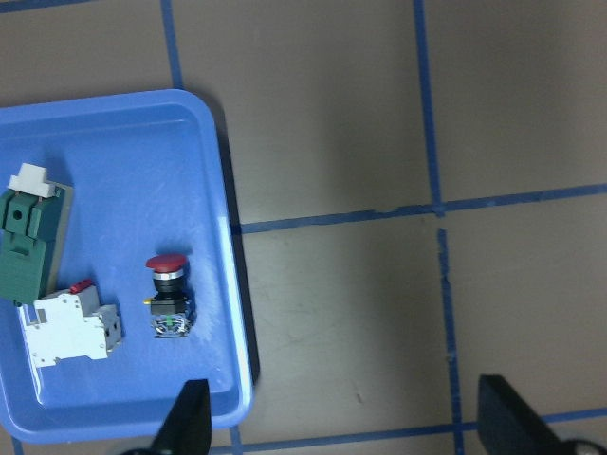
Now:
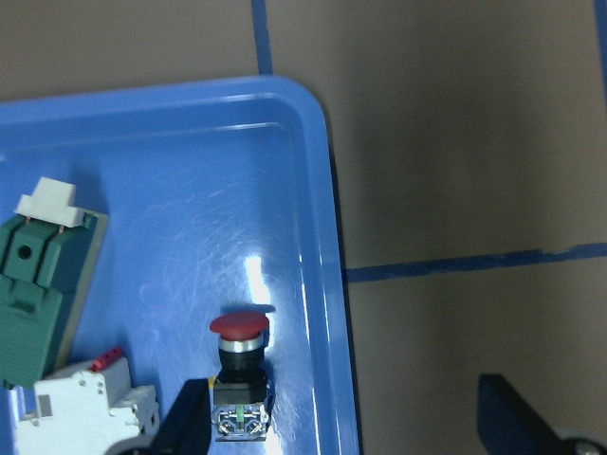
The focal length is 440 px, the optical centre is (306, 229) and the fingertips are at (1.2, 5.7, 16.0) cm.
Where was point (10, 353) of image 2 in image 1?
[16, 282]
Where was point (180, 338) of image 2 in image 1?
[130, 273]
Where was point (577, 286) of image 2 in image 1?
[399, 235]
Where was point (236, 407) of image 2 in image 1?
[166, 316]
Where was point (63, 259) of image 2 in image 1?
[43, 219]
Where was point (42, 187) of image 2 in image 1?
[24, 170]
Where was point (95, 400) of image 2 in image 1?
[74, 312]
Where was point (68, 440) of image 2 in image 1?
[59, 337]
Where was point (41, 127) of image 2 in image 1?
[20, 127]
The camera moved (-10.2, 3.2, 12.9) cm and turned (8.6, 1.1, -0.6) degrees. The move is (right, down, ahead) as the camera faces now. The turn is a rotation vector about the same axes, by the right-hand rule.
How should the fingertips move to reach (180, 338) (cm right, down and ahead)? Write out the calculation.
In image 1: (130, 273)
Lens distortion: small
Without the rotation = (130, 273) rotated by (-8.6, -1.1, 0.6) degrees = (114, 340)
Disparity in x = 114 − 180 = -66 px
Pixels from centre = 114 − 306 = -192 px
Depth = (focal length × move right − pixels from centre × move ahead) / disparity = (440 × (-10.2) − (-192) × 12.9) / (-66) = (-4488 − (-2476.8)) / (-66) = -2011.2 / (-66) = 30.5 cm
Right of the camera = (x − centre x) × depth / focal length = (180 − 306) × 30.5 / 440 = -8.7 cm
Down from the camera = (y − centre y) × depth / focal length = (338 − 229) × 30.5 / 440 = 7.6 cm
From the fingertips = (right, down, depth) − fingertips = (-8.7, 7.6, 30.5) − (1.2, 5.7, 16.0) = (-9.9, 1.9, 14.5) cm
If I closed now, would that point be between the fingertips? no
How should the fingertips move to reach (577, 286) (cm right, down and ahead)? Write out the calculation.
In image 1: (399, 235)
Lens distortion: small
Without the rotation = (399, 235) rotated by (-8.6, -1.1, 0.6) degrees = (391, 302)
Disparity in x = 391 − 577 = -186 px
Pixels from centre = 391 − 306 = 85 px
Depth = (focal length × move right − pixels from centre × move ahead) / disparity = (440 × (-10.2) − 85 × 12.9) / (-186) = (-4488 − 1096.5) / (-186) = -5584.5 / (-186) = 30.0 cm
Right of the camera = (x − centre x) × depth / focal length = (577 − 306) × 30.0 / 440 = 18.5 cm
Down from the camera = (y − centre y) × depth / focal length = (286 − 229) × 30.0 / 440 = 3.9 cm
From the fingertips = (right, down, depth) − fingertips = (18.5, 3.9, 30.0) − (1.2, 5.7, 16.0) = (17.3, -1.8, 14.0) cm
If I closed now, would that point be between the fingertips? no
